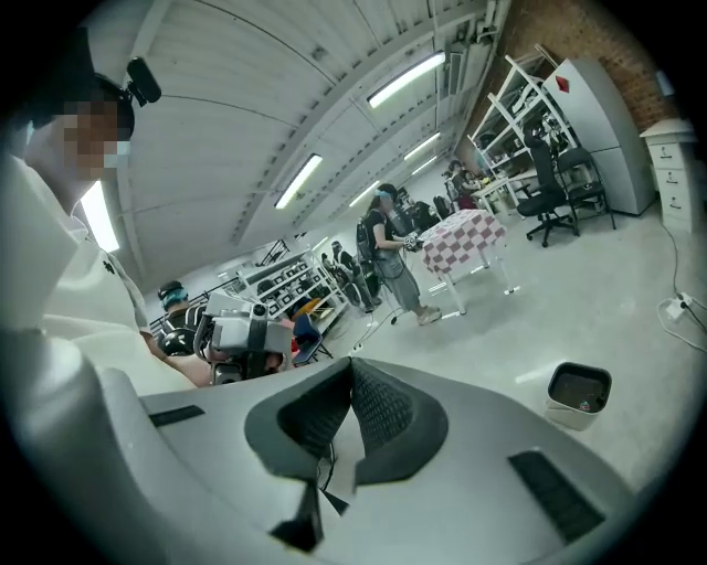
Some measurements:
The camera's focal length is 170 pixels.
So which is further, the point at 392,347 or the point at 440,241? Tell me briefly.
I think the point at 392,347.
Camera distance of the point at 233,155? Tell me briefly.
It's roughly 1.45m from the lens.
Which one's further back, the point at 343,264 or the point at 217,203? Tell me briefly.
The point at 343,264 is deeper.
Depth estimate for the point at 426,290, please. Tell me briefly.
It's 2.33m away.
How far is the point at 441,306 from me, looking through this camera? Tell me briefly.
About 1.76m from the camera.
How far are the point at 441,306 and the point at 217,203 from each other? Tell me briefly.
approx 3.35m
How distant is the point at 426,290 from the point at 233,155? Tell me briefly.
Just about 3.14m.
